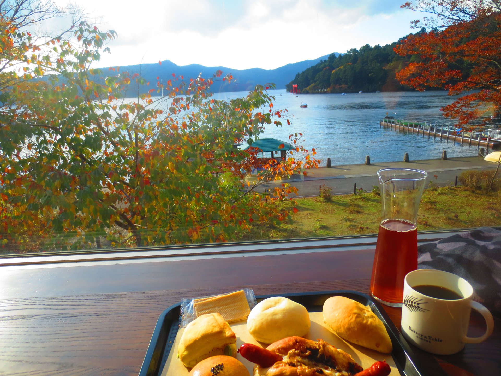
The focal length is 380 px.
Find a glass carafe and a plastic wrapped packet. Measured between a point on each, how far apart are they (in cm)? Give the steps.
Glass carafe: pixel (396, 232), depth ~ 48.6 cm
Plastic wrapped packet: pixel (219, 305), depth ~ 48.2 cm
Offset in the image plane ~ 24.5 cm
Depth offset = 48.6 - 48.2 = 0.4 cm
Distance = sqrt(offset in the image plane**2 + depth offset**2) = sqrt(24.5**2 + 0.4**2) = 24.5 cm
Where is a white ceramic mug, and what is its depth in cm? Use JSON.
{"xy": [440, 313], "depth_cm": 39.2}
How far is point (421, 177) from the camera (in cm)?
46.7
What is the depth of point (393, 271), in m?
0.487
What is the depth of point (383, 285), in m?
0.496
